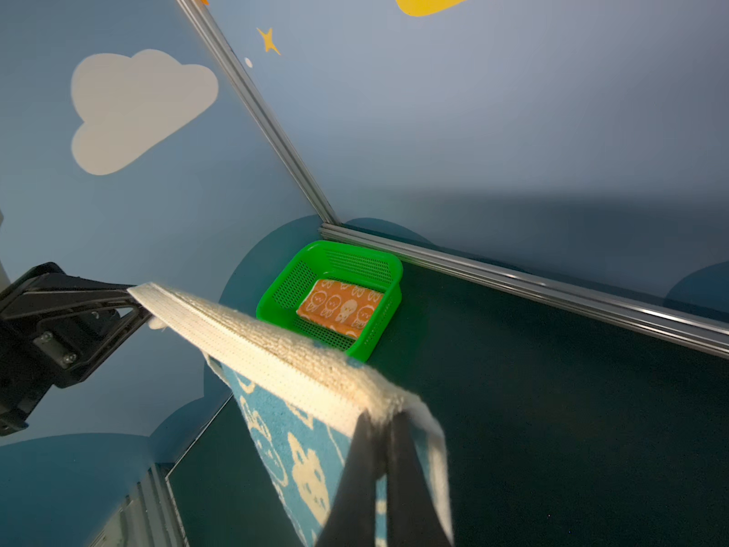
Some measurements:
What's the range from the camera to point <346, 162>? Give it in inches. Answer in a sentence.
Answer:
From the lens, point <346, 162> is about 27.1 inches away.
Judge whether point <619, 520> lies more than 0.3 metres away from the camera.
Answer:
yes
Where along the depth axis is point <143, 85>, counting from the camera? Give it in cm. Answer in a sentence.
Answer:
The distance from the camera to point <143, 85> is 60.0 centimetres.
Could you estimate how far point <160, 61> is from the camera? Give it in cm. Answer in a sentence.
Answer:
Point <160, 61> has a depth from the camera of 60.8 centimetres.
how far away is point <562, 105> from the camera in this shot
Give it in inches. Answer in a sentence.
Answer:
Seen from the camera, point <562, 105> lies at a depth of 13.2 inches.
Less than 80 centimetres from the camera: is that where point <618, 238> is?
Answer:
yes
